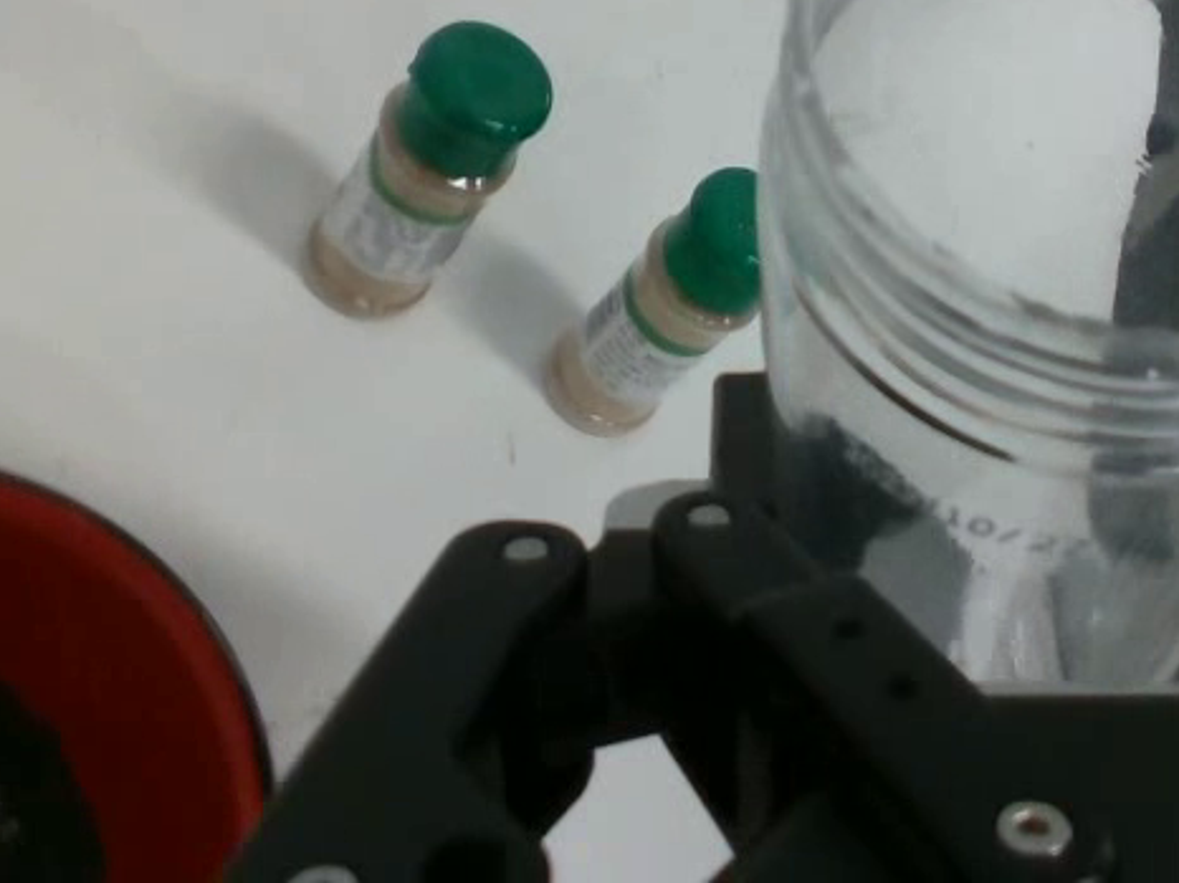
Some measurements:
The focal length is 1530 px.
After trading the spots of the spice bottle at (476,97) and the jar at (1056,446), which way would the jar have moved in the picture, left or right?

left

After mirroring the image top-to-bottom, which would appear higher, the jar or the spice bottle at (476,97)?

the jar

At a constant speed, which of the spice bottle at (476,97) or the jar would the camera reach sooner if heading straight for it?

the jar

Scanning this photo from top to bottom, which of the spice bottle at (476,97) or the jar do you reach last?

the jar

Suppose someone mistakenly exchanged the positions of the spice bottle at (476,97) and the jar. Would the spice bottle at (476,97) end up on the right or left of the jar from this camera's view?

right

